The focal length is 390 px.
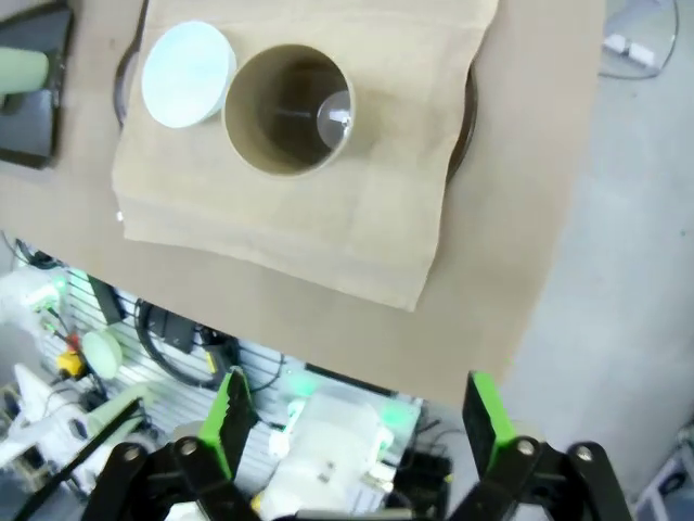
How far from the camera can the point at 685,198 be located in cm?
97.0

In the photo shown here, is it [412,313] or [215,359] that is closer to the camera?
[412,313]

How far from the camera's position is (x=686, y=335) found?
3.568ft

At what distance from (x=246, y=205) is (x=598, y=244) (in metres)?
1.151

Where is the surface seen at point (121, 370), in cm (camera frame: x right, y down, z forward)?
(-54.1, 23.6, 79.5)

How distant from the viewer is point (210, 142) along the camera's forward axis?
40.0 cm

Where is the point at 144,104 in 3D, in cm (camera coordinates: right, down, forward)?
(-25.3, -20.1, 40.4)

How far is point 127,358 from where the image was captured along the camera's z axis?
2.539 ft

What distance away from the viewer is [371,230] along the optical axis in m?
0.382

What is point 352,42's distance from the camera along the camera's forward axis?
337 mm

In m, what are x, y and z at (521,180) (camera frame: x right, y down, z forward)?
(0.161, -0.085, 0.347)

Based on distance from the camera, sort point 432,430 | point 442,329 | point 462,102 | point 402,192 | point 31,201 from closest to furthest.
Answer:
point 462,102, point 402,192, point 442,329, point 31,201, point 432,430

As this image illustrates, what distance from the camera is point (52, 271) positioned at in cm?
74.6

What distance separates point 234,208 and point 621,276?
1255 mm

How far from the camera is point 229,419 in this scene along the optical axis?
0.112 metres

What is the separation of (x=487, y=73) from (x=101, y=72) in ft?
1.611

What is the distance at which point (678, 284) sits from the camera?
1055mm

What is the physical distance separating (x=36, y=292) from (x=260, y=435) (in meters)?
0.624

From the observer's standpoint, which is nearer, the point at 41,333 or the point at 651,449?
the point at 41,333

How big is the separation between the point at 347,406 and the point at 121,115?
53.8 centimetres

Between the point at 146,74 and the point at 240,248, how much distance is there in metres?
0.227

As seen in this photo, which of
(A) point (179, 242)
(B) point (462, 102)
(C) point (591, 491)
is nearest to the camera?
(C) point (591, 491)

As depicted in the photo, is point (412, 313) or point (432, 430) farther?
point (432, 430)
